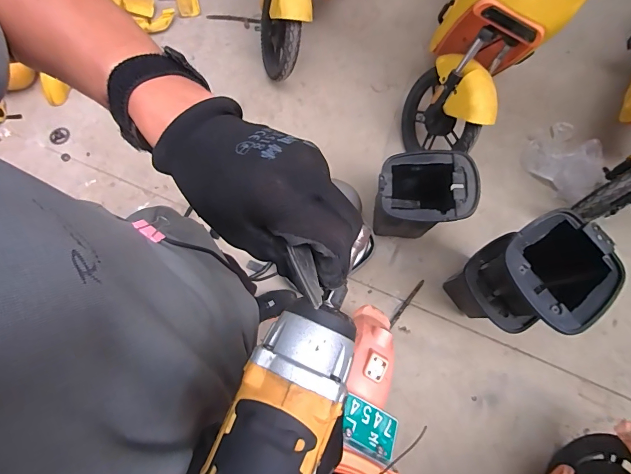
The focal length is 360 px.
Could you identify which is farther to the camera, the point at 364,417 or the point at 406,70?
the point at 406,70

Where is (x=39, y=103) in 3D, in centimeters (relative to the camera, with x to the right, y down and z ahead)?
(-127.7, -61.4, 164.2)

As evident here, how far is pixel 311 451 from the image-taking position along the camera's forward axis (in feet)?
0.630

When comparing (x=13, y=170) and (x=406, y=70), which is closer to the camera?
(x=13, y=170)

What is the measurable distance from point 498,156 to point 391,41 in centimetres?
77.3

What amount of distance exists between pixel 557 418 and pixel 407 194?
1019 millimetres

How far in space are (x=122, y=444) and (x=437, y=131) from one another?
1465 mm

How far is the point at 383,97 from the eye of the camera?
172.0 cm

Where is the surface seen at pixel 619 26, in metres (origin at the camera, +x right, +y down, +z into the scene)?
(1.541, -1.063, 1.799)

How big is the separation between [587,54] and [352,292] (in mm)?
1696

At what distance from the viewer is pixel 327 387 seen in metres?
0.195

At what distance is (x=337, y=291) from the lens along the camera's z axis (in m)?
0.235

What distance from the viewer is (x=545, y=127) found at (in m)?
1.645

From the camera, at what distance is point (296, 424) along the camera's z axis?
0.615 ft

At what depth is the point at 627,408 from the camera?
53.53 inches

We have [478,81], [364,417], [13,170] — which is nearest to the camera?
[13,170]

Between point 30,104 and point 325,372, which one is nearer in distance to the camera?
point 325,372

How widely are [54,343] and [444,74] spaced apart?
4.665ft

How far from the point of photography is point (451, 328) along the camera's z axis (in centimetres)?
141.1

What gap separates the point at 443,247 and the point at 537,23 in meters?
0.820

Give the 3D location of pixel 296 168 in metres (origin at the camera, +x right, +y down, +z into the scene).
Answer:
(-0.010, -0.035, 0.181)

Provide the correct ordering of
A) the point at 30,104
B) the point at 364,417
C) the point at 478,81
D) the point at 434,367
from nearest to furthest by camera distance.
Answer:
the point at 364,417 < the point at 478,81 < the point at 434,367 < the point at 30,104

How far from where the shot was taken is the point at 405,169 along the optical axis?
1253mm
